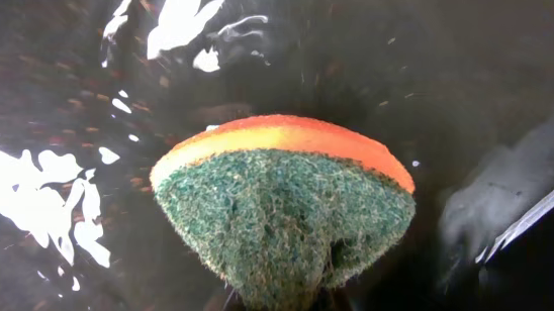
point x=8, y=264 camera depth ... 0.10 m.
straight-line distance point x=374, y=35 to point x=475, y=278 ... 0.08 m.
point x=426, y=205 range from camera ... 0.10 m.
